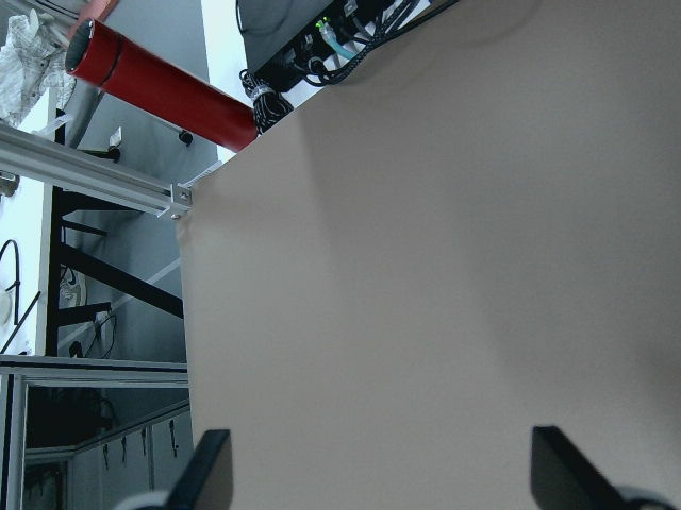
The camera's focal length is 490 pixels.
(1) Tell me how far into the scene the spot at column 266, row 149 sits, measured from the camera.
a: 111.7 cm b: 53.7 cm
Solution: b
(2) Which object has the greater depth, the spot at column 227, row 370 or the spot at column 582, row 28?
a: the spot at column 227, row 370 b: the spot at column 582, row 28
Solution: a
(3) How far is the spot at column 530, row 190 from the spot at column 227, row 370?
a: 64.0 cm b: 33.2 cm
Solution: b
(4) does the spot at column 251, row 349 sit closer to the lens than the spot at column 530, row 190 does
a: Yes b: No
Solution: b
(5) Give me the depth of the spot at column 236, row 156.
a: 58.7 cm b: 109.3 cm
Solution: a
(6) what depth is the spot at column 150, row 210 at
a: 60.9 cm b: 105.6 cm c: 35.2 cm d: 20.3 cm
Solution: a
